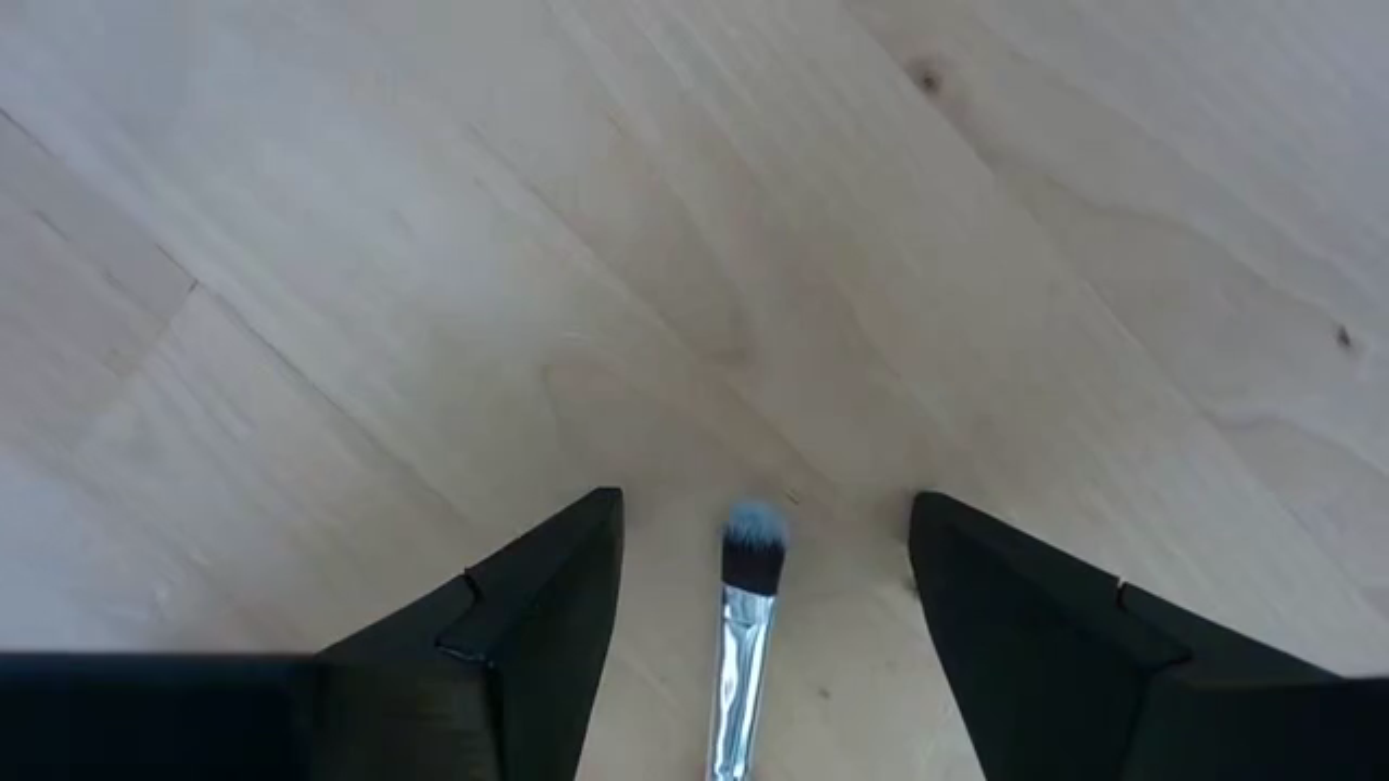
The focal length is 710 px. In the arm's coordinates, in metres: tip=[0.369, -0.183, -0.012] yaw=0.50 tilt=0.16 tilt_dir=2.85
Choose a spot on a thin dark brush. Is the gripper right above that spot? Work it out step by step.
Thin dark brush: pixel (749, 619)
Spot straight below the gripper: (766, 520)
Gap right in the picture ≈ -0.002 m
Gap up in the picture ≈ -0.012 m
Picture right, in the arm's axes = (cos(yaw), sin(yaw)) = (cos(0.50), sin(0.50)) = (0.878, 0.479)
Picture up, in the arm's axes = (-sin(yaw), cos(yaw)) = (-0.479, 0.878)
Move = gap right × picture right + gap up × picture up = -0.002 × (0.878, 0.479) + (-0.012) × (-0.479, 0.878) = (0.004, -0.011) m
Goal = tip + move = (0.369, -0.183) + (0.004, -0.011) = (0.373, -0.194) m
Length of the move = √(0.004² + (-0.011)²) = 0.012 m
Lined up (within 0.02 m)? 0.012 < 0.02, so yes
